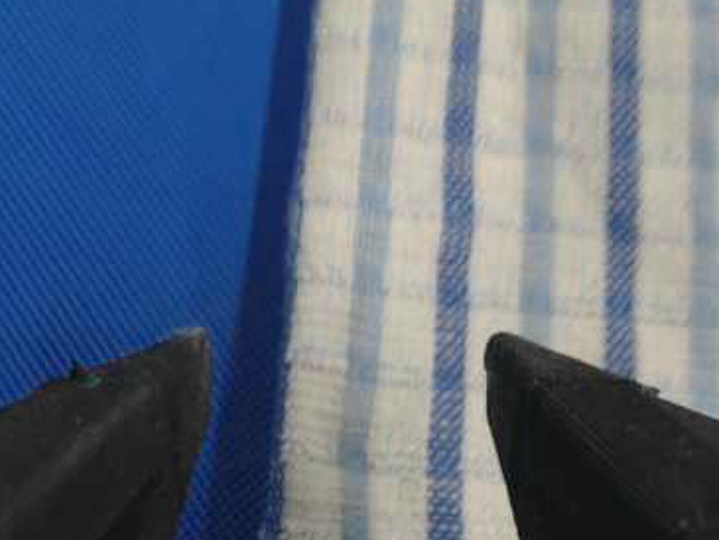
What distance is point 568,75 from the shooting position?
0.21 m

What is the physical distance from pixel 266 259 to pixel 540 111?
0.05 m

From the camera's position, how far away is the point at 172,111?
0.664 ft

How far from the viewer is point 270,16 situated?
0.21 m

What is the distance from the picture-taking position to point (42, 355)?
19.2 cm

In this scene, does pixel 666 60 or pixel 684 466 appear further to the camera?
pixel 666 60

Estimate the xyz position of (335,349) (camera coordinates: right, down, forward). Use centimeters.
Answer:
(-0.4, 1.2, 19.1)

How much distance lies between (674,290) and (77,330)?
95 millimetres

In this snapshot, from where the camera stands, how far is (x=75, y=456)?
0.11 m

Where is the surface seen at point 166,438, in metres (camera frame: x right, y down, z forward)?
(-0.022, 0.019, 0.140)

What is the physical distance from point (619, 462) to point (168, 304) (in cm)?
10.1

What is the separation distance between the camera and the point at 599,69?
0.690 feet

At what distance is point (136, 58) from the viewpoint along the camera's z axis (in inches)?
8.05

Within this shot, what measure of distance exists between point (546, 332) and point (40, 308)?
79 mm

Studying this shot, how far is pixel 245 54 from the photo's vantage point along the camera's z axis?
206 mm

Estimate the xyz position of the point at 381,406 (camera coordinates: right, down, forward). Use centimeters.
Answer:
(0.3, 2.1, 19.0)

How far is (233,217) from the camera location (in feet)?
0.65

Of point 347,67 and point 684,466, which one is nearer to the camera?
point 684,466

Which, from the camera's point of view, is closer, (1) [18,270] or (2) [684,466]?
(2) [684,466]

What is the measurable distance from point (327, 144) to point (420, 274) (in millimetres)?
26

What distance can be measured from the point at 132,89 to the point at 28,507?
11.6cm
